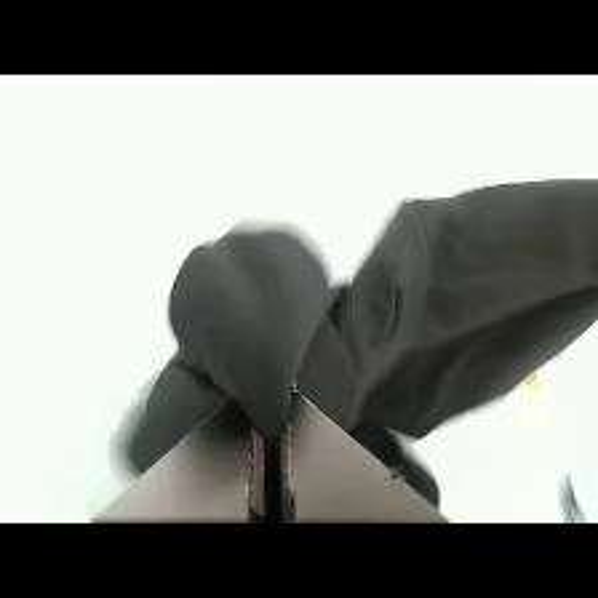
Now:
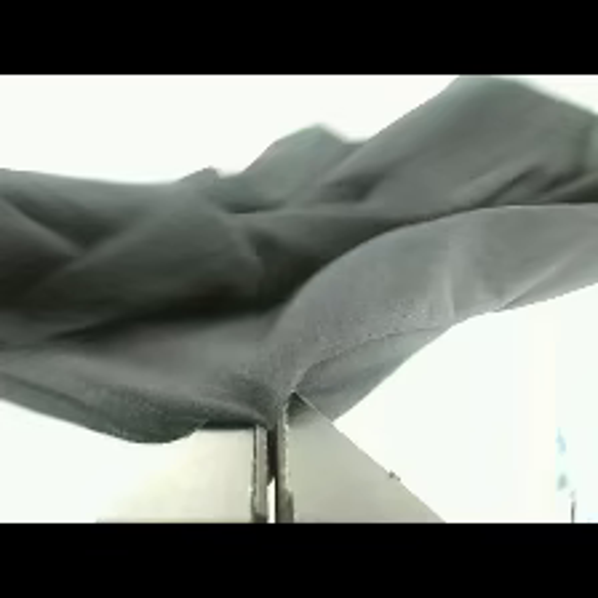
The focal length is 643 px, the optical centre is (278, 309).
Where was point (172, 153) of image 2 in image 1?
[235, 201]
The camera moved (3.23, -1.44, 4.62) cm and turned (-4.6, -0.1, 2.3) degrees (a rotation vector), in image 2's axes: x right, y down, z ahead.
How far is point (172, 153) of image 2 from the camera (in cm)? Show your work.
Match in image 1: (235, 201)
Lens distortion: small
Without the rotation = (235, 201) rotated by (4.6, 0.1, -2.3) degrees = (230, 149)
Parallax in x = 230 - 172 = 58 px
Pixels from centre = 230 - 278 = -48 px
Depth = (focal length * move right - pixels from centre * move ahead) / parallax = (643 * 3.23 - (-48) * 4.62) / 58 = (2076.89 - (-221.76)) / 58 = 2298.65 / 58 = 39.6 cm
